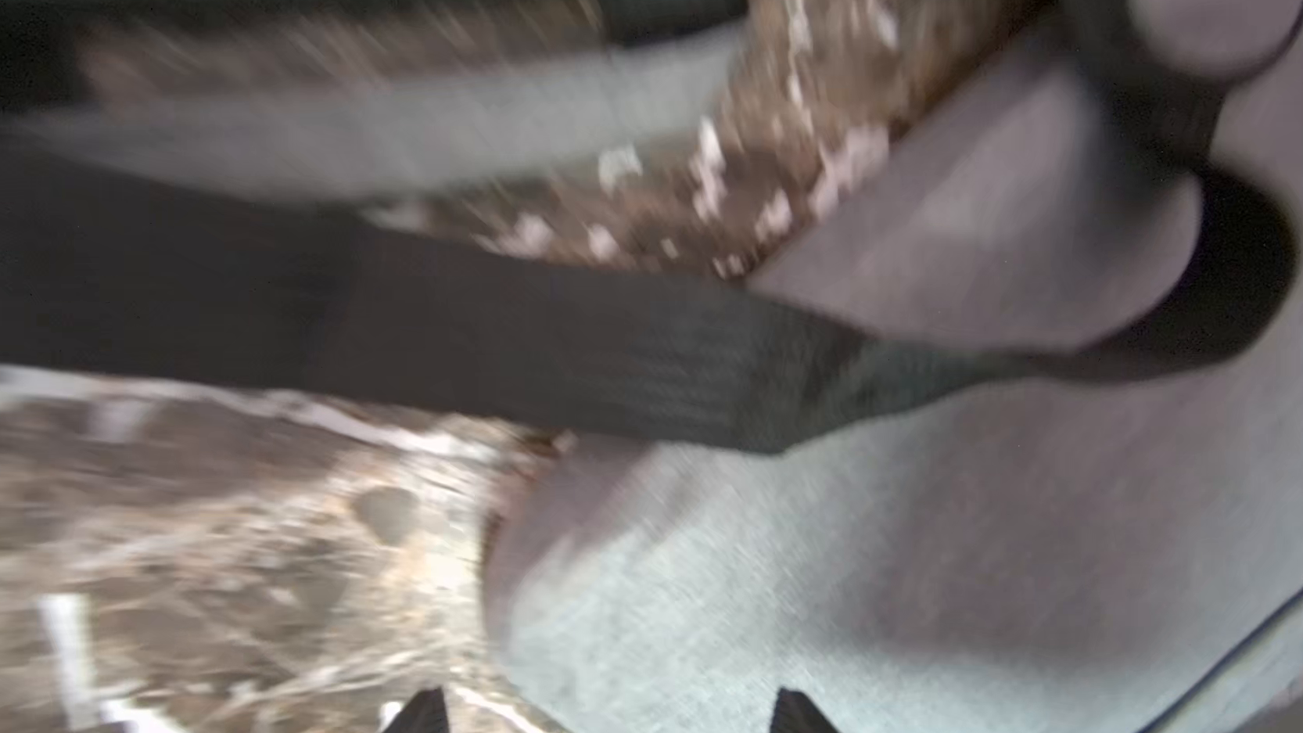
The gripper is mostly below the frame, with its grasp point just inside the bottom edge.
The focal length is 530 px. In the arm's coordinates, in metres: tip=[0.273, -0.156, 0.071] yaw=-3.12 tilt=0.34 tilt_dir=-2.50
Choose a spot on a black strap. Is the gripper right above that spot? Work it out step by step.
Black strap: at (48, 261)
Spot straight below the gripper: (579, 616)
Error right in the picture ~ -0.087 m
Error up in the picture ~ 0.075 m
Picture right, in the arm's axes = (cos(yaw), sin(yaw)) = (cos(-3.12), sin(-3.12)) = (-1.000, -0.022)
Picture up, in the arm's axes = (-sin(yaw), cos(yaw)) = (0.022, -1.000)
Move = error right * picture right + error up * picture up = -0.087 * (-1.000, -0.022) + 0.075 * (0.022, -1.000) = (0.089, -0.073) m
Goal = tip + move = (0.273, -0.156) + (0.089, -0.073) = (0.362, -0.229) m
Distance to move = sqrt(0.089**2 + (-0.073)**2) = 0.115 m
Lined up (within 0.02 m)? 0.115 >= 0.02, so no
